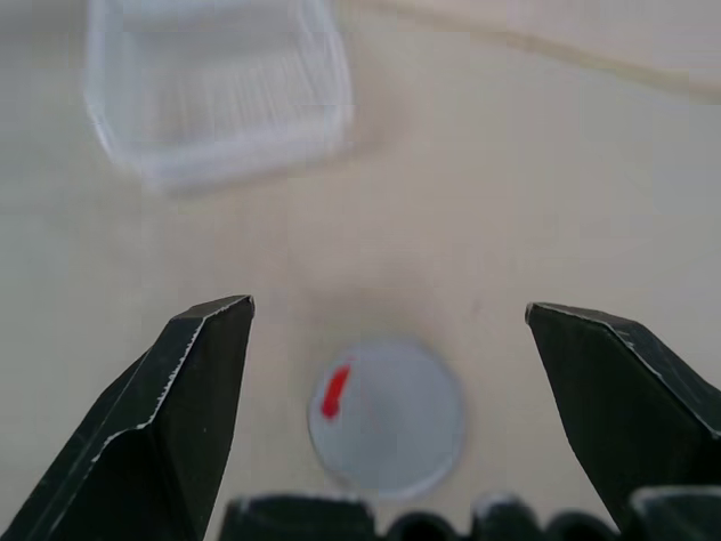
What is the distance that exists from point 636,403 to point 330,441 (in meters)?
0.10

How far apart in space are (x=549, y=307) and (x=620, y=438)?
30 mm

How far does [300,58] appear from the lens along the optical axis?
24.6 centimetres

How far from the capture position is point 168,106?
22.8 cm

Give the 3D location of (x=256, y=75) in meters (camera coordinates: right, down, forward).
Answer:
(-0.056, -0.105, 0.240)

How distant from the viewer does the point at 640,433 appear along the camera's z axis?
0.223ft

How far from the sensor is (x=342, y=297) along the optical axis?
172 millimetres

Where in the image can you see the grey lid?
(387, 416)

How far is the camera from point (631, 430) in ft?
0.23

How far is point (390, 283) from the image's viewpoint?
0.18 m

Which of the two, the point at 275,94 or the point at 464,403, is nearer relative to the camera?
the point at 464,403

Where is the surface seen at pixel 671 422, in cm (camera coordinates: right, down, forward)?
(4.3, 2.1, 6.3)

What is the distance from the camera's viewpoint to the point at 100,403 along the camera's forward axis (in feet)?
0.20

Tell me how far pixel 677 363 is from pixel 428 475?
0.09 m

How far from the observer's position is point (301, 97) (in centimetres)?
22.9

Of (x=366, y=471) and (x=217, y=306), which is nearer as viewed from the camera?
(x=217, y=306)

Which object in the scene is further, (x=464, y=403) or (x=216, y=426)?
(x=464, y=403)
